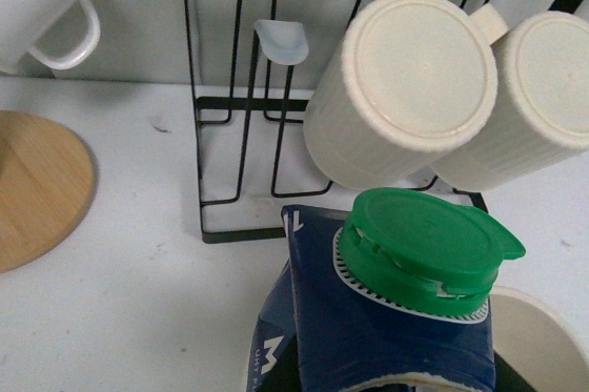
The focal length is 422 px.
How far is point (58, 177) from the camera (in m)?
0.271
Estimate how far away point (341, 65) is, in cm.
17.5
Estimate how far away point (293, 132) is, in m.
0.351
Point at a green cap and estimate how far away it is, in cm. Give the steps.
Pixel: (426, 244)
Edge pixels: (342, 230), (497, 274)
Size in the image = √((497 - 342)² + (274 - 230)²) = 161 px
True size ≈ 2.8 cm
Depth = focal length · true size / size in the image = 422 · 2.8 / 161 = 7.3 cm
